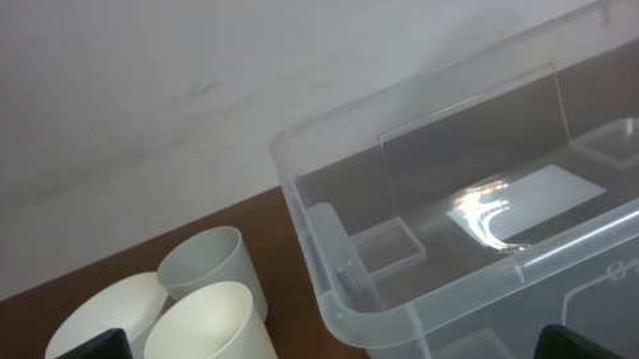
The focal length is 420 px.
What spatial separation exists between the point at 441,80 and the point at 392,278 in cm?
18.8

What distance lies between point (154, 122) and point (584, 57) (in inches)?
20.36

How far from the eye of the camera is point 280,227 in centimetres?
52.8

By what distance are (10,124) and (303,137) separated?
1.387 feet

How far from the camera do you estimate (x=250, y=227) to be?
557mm

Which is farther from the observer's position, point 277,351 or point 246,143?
point 246,143

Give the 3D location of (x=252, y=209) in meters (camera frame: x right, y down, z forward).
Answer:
(-0.094, 0.044, 0.602)

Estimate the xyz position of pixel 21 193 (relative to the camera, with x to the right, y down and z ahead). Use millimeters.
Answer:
(-409, 19, 591)

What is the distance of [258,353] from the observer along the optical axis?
0.26 metres

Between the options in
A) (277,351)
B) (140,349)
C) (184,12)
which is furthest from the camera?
(184,12)

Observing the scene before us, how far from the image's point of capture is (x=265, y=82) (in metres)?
0.58

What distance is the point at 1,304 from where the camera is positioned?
0.63 metres

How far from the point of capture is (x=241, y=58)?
57.0 centimetres

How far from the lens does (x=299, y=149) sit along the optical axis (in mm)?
389

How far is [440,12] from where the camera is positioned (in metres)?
0.59

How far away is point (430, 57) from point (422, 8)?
67 mm

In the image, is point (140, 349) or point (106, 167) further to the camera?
point (106, 167)

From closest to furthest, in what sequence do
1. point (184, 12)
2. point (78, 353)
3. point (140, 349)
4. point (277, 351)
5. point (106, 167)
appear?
point (78, 353) < point (277, 351) < point (140, 349) < point (184, 12) < point (106, 167)

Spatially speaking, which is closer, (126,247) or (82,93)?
(82,93)

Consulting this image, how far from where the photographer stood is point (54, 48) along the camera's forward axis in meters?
0.54

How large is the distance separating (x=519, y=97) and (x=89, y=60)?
509mm

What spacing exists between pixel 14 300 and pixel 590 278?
732mm

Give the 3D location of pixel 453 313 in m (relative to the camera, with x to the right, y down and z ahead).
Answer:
(0.047, 0.047, 0.142)
